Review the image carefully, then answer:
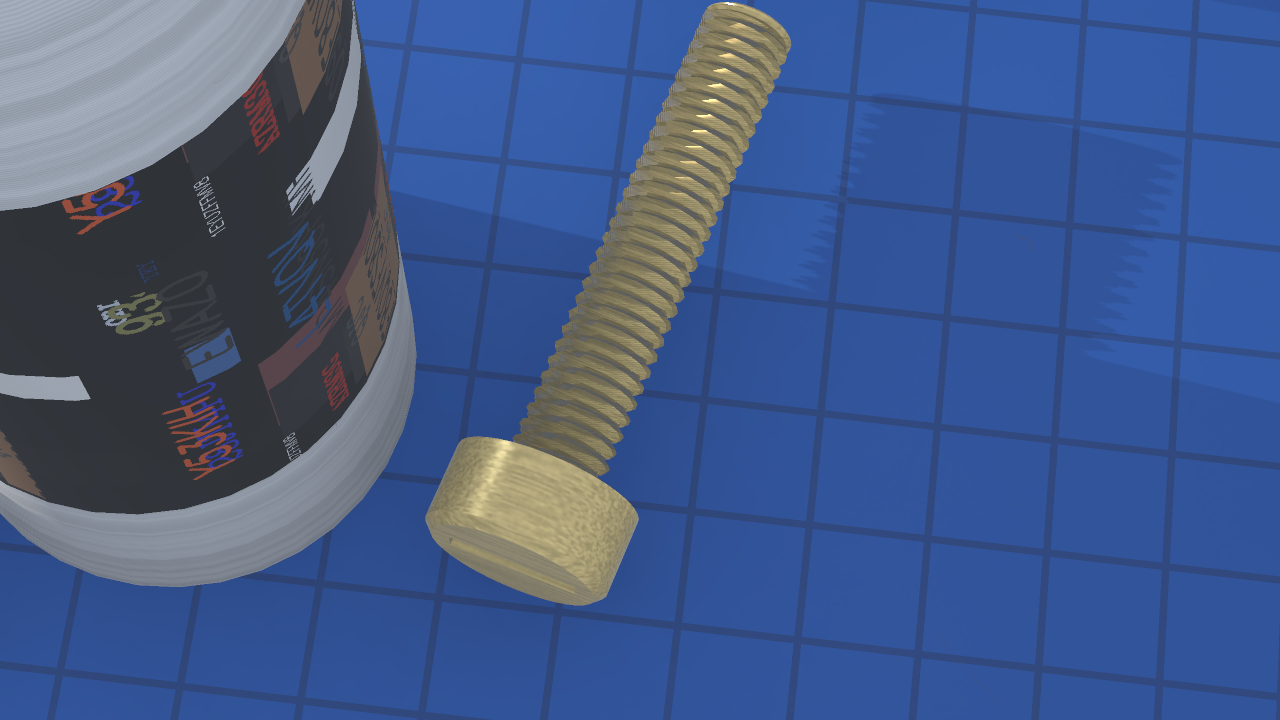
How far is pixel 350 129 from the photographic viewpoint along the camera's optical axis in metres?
0.342

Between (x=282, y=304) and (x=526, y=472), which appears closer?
(x=282, y=304)

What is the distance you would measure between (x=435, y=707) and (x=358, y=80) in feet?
0.401

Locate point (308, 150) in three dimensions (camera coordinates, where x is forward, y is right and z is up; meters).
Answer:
(0.325, -0.039, 0.025)

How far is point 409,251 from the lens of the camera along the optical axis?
45.3 centimetres

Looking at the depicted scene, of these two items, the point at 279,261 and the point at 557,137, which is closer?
the point at 279,261

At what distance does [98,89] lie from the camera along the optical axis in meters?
0.274

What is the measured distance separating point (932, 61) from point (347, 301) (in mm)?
137

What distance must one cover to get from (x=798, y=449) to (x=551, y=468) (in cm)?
5.1

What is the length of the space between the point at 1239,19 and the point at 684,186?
10.6cm

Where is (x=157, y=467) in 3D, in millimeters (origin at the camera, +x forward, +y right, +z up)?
(376, -67, -15)

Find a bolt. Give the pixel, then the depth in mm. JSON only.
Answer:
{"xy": [640, 270], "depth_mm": 429}

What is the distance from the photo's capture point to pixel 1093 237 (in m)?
0.455

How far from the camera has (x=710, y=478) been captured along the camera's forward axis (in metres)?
0.440

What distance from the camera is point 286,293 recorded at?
0.348 metres

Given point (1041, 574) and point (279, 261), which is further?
point (1041, 574)

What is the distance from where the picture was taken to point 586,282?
0.433m

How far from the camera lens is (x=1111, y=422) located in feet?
1.456
